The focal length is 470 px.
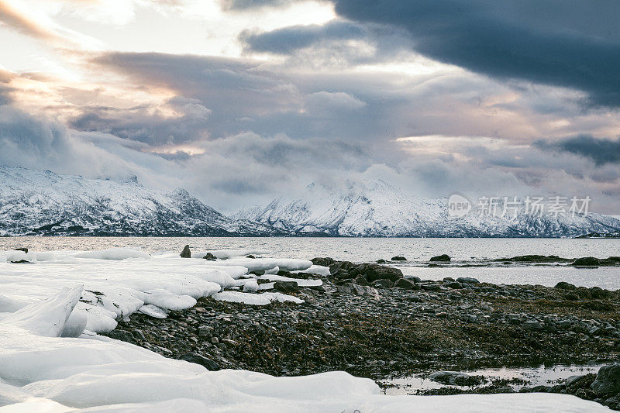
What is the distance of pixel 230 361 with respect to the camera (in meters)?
13.0

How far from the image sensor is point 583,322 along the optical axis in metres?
19.6

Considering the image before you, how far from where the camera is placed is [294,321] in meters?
16.6

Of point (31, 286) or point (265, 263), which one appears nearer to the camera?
point (31, 286)

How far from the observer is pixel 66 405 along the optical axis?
551 centimetres

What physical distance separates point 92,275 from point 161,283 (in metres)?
3.19

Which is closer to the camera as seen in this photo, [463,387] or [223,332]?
[463,387]

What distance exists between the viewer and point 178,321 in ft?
48.4

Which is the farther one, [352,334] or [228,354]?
[352,334]

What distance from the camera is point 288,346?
47.2 ft

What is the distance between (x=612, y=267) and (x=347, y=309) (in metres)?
65.4

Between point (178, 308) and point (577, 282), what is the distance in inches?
1728

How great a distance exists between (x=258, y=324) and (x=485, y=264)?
64236 mm

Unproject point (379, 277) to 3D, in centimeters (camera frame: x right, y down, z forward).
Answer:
(505, 513, 3403)

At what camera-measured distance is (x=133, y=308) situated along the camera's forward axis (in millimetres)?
13766

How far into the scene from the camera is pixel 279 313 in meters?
17.6

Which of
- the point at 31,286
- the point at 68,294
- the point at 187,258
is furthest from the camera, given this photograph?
the point at 187,258

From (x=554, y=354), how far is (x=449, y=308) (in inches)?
273

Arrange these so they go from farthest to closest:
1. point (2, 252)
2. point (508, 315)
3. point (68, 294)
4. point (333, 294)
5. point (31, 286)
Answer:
point (2, 252), point (333, 294), point (508, 315), point (31, 286), point (68, 294)

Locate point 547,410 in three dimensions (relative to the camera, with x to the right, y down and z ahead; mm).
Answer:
(3114, 2672, 6133)

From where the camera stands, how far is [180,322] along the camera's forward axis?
14.7 meters

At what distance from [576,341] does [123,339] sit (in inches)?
610

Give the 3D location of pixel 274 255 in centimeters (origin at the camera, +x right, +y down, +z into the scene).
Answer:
(-603, 834, 7994)
